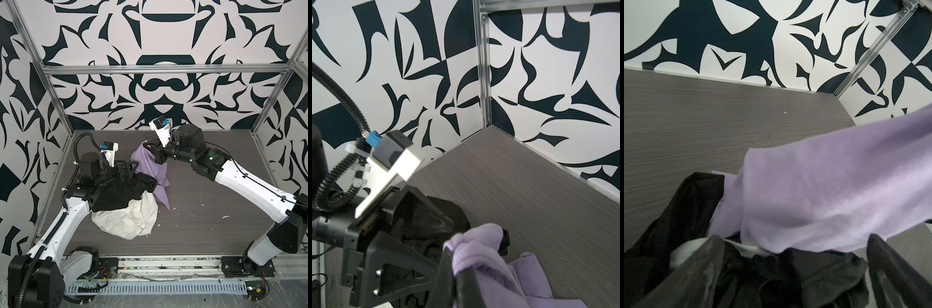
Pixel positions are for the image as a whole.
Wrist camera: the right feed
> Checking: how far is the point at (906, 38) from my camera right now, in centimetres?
61.8 centimetres
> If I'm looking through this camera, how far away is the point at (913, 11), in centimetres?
58.5 centimetres
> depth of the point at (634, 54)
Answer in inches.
15.6 inches
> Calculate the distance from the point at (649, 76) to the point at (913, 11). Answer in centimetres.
88.1 centimetres
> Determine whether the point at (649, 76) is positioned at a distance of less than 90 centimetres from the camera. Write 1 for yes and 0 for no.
1
